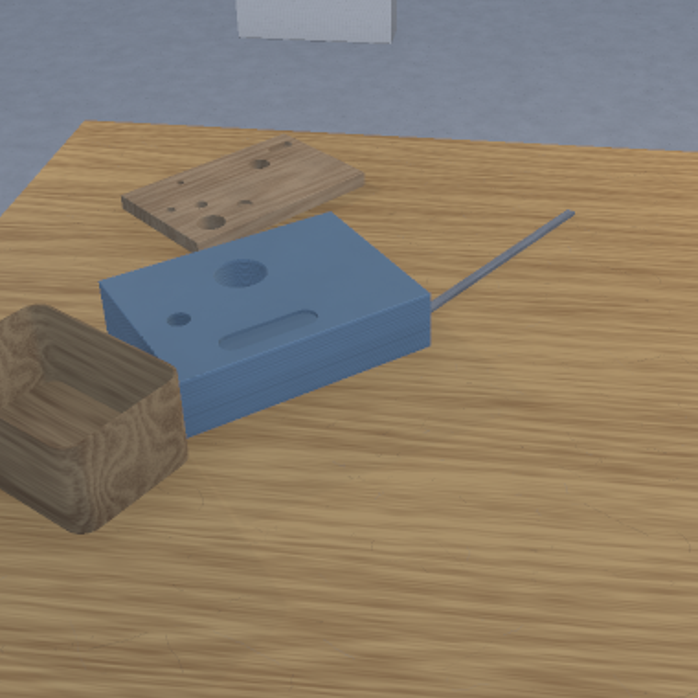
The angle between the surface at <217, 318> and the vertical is 90 degrees.
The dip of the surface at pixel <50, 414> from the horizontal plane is 0 degrees.
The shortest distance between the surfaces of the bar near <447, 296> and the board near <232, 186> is 189 mm.
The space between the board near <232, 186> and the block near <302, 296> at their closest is 71 mm.
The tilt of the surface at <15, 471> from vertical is 0 degrees.
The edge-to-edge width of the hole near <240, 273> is 44 mm.
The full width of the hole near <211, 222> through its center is 28 mm.
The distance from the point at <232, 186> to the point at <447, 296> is 275 mm.
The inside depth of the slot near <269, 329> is 3 mm.
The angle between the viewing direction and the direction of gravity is 54 degrees.
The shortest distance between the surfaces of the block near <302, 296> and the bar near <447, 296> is 23 mm.
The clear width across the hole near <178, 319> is 19 mm.
